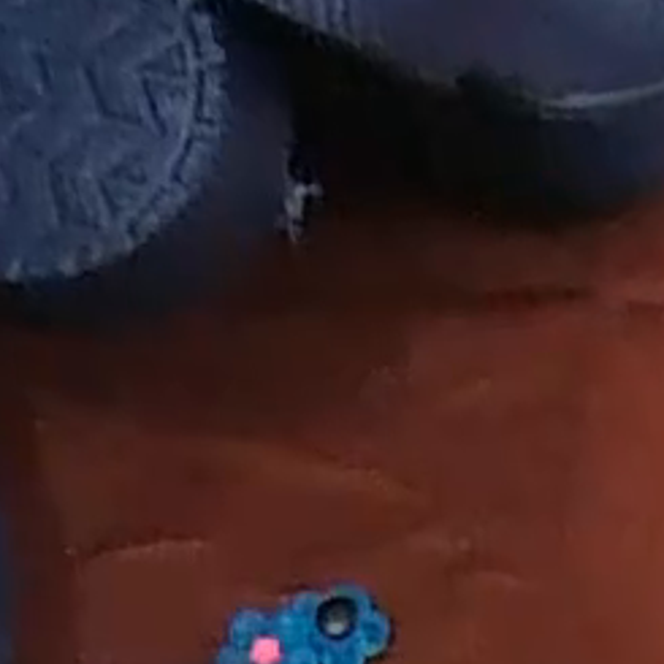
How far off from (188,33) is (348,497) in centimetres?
13.5

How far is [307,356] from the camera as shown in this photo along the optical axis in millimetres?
475

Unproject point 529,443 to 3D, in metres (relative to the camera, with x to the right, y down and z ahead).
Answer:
(0.055, 0.031, 0.454)

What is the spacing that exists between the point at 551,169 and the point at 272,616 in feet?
0.543

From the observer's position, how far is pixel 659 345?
48.5 centimetres

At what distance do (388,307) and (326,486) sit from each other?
0.204 feet

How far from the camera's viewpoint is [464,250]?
48.9 cm

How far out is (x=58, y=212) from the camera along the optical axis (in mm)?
388

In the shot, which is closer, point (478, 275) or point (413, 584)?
point (413, 584)

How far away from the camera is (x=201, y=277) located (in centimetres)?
47.9

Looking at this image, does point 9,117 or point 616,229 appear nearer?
point 9,117

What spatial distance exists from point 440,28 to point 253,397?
124 millimetres

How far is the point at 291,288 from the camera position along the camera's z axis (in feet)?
1.583

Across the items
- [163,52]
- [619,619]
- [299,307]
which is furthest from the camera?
[299,307]

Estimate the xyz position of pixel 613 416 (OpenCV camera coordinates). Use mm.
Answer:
(80, 24, 468)

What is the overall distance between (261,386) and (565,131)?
113 mm

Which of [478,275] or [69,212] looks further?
[478,275]

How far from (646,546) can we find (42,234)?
184 millimetres

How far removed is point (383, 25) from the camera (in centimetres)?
39.4

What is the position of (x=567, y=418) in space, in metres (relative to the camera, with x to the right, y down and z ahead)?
(0.066, 0.025, 0.462)

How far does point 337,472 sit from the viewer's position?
0.452 metres

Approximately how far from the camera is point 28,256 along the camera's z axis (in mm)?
388

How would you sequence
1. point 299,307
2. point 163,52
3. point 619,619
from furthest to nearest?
point 299,307, point 619,619, point 163,52
